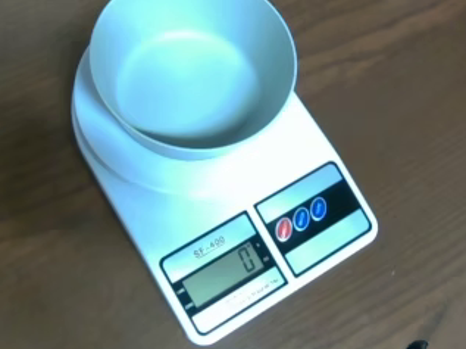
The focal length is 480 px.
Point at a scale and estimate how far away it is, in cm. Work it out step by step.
Pixel: (244, 220)
Edge pixels: (119, 215), (304, 107)
Span in pixels = √((304 - 119)² + (215 - 107)²) = 214 px
Real span ≈ 15.1 cm
Depth = focal length × real span / span in pixels = 480 × 15.1 / 214 = 33.9 cm
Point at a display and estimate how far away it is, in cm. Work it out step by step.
Pixel: (238, 264)
Edge pixels: (190, 294), (256, 254)
Span in pixels = √((256 - 190)² + (294 - 254)²) = 77 px
Real span ≈ 5.1 cm
Depth = focal length × real span / span in pixels = 480 × 5.1 / 77 = 31.8 cm
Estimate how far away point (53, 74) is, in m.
0.35
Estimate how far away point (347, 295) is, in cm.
33.0
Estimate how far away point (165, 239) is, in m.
0.31
